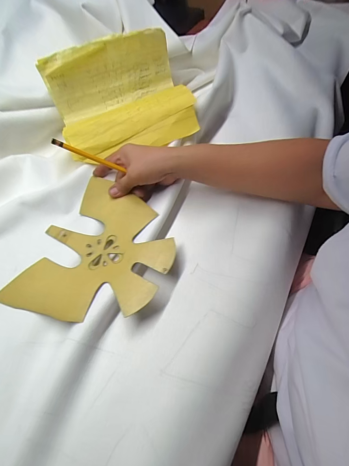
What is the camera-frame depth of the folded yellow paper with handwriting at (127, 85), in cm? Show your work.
Opposite edges: (63, 139), (190, 90)
True size across the line of sight ~ 23.1 cm
Size in pixels = sqrt((190 - 63)**2 + (139 - 90)**2) = 136 px
Focal length ~ 260 px
Distance = focal length * true size / size in pixels = 260 * 23.1 / 136 = 44.2 cm
